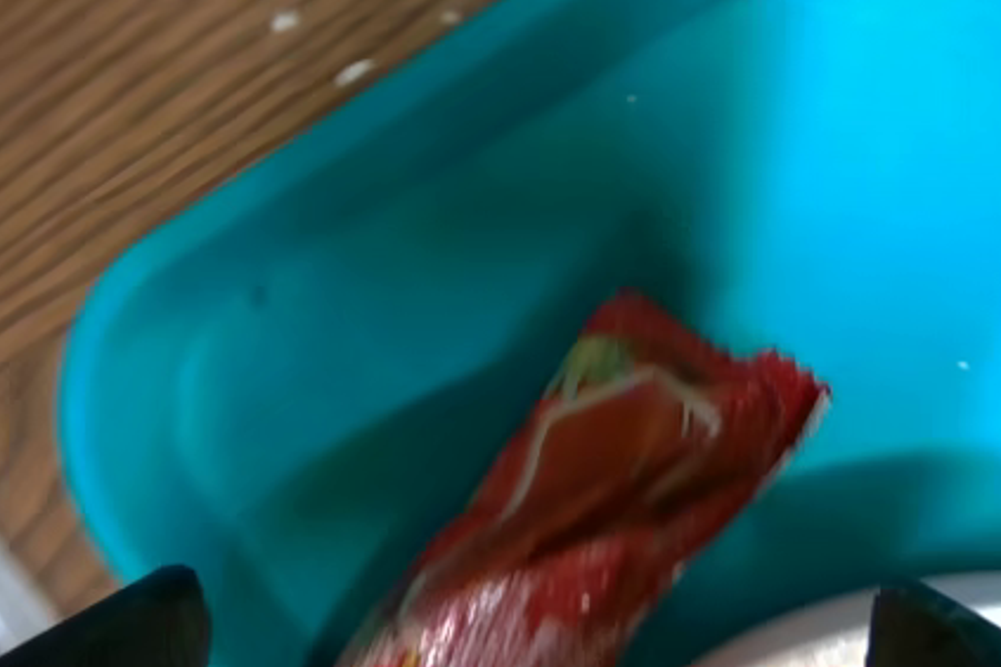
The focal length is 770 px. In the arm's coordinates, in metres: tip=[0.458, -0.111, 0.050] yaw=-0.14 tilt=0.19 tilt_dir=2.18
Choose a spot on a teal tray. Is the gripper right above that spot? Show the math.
Teal tray: at (921, 147)
Where the gripper would land: (556, 509)
Offset right in the picture: about 0.054 m
Offset up in the picture: about 0.053 m
Picture right, in the arm's axes = (cos(yaw), sin(yaw)) = (cos(-0.14), sin(-0.14)) = (0.990, -0.140)
Picture up, in the arm's axes = (-sin(yaw), cos(yaw)) = (0.140, 0.990)
Move = offset right * picture right + offset up * picture up = 0.054 * (0.990, -0.140) + 0.053 * (0.140, 0.990) = (0.061, 0.045) m
Goal = tip + move = (0.458, -0.111) + (0.061, 0.045) = (0.519, -0.066) m
Length of the move = sqrt(0.061^2 + 0.045^2) = 0.076 m
Lined up (within 0.02 m)? 0.076 >= 0.02, so no
